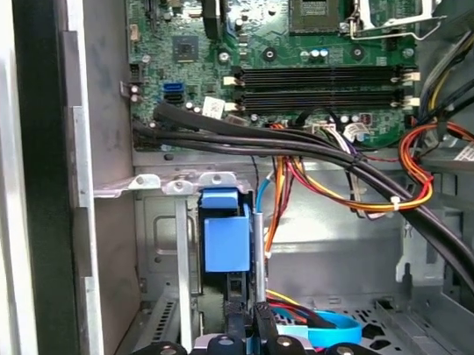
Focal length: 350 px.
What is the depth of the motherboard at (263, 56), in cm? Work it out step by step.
True size ≈ 24.3 cm
Opposite edges: (129, 56), (414, 56)
Apparent size = 414 − 129 = 285 px
Depth = focal length × true size / apparent size = 350 × 24.3 / 285 = 29.8 cm
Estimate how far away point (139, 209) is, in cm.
31.8
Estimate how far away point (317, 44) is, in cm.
29.3
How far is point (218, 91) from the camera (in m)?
0.296
